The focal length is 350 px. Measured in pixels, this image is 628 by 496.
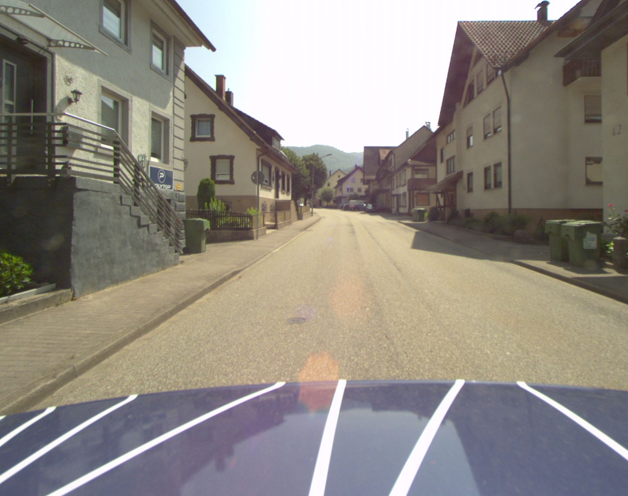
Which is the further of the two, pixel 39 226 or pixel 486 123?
pixel 486 123

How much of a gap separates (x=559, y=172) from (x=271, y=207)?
16.6 meters

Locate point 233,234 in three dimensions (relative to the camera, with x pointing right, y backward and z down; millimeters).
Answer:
(-3355, -15296, -635)

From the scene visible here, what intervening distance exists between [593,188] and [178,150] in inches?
677

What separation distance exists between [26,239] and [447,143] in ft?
83.2

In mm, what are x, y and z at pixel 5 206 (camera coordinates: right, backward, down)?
(-4517, -5527, -653)

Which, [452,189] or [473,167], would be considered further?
[452,189]

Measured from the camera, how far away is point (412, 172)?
35.0 m

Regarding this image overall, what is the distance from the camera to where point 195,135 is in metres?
20.0

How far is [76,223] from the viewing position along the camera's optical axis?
18.6ft

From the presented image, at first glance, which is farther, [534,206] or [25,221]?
[534,206]

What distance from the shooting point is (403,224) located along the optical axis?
2601cm

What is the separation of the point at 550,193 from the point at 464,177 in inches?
288

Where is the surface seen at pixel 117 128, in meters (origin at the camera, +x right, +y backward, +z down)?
(-4.73, -8.62, -2.93)

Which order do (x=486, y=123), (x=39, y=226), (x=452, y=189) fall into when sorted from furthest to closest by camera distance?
(x=452, y=189) > (x=486, y=123) > (x=39, y=226)

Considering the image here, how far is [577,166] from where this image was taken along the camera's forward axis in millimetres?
14435

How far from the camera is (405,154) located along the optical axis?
51.3m

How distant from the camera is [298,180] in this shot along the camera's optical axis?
49577 mm

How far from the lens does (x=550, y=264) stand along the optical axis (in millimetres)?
8776

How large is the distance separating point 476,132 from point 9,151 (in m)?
20.7

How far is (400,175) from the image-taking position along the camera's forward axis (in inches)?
1707

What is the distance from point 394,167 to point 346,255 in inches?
1726

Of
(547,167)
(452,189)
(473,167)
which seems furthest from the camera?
(452,189)
